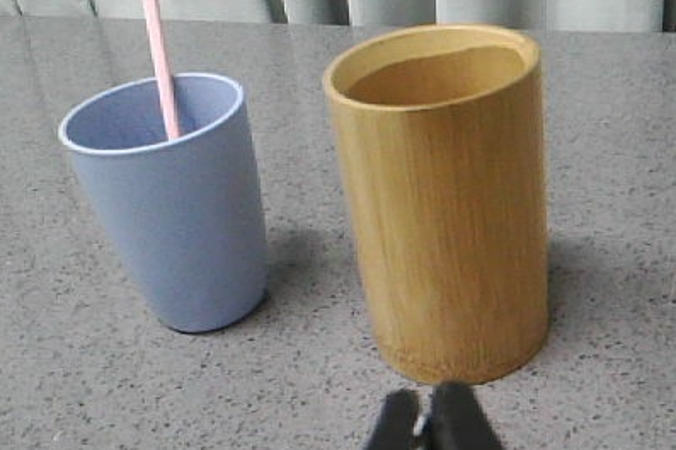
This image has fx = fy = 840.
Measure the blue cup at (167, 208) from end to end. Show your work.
Real size ≈ 12.0 cm
Opposite edges: (146, 78), (187, 331)
Apparent size = √((187 − 146)² + (331 − 78)²) = 256 px
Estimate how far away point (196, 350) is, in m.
0.389
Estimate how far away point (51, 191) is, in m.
0.540
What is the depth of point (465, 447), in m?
0.093
